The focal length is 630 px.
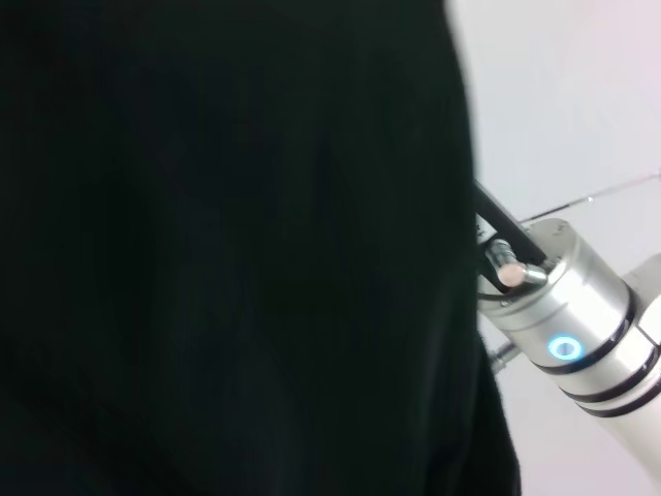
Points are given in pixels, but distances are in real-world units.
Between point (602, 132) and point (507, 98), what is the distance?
3.77 inches

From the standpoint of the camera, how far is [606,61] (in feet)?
1.98

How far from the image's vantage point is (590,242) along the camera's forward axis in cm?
61.4

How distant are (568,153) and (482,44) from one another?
0.14 metres

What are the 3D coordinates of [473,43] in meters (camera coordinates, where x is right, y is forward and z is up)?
(0.153, 0.648, 0.212)

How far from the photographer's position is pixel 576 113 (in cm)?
61.5

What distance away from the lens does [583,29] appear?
611mm

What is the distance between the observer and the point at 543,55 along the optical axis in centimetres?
62.4

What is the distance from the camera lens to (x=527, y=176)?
0.63 meters

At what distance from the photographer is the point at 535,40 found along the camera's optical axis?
0.63 m

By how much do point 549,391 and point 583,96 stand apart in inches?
11.49

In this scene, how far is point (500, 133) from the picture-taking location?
64.1 centimetres

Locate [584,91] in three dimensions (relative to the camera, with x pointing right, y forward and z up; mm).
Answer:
(251, 612, 154)

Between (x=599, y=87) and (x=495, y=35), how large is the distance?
11.4 cm
